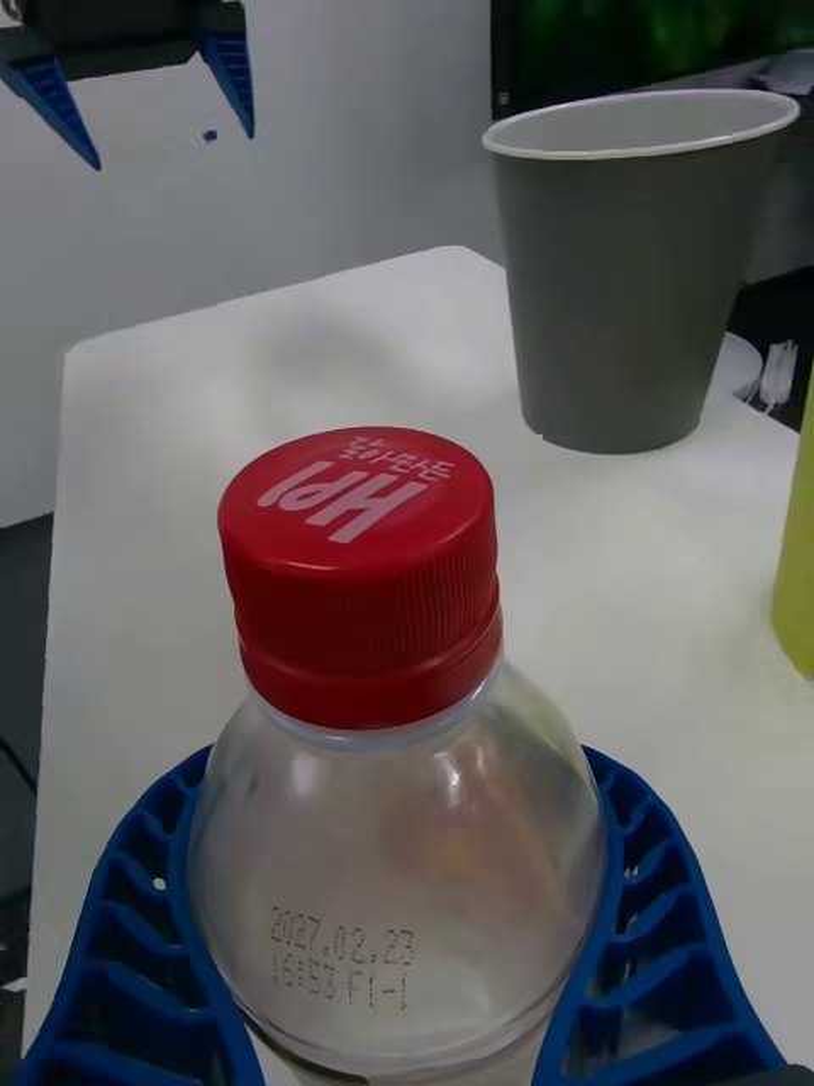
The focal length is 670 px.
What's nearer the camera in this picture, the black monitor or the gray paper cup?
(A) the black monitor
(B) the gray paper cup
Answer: B
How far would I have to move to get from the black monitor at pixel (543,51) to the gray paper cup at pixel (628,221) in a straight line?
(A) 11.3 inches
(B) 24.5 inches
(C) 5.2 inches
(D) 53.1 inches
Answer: D
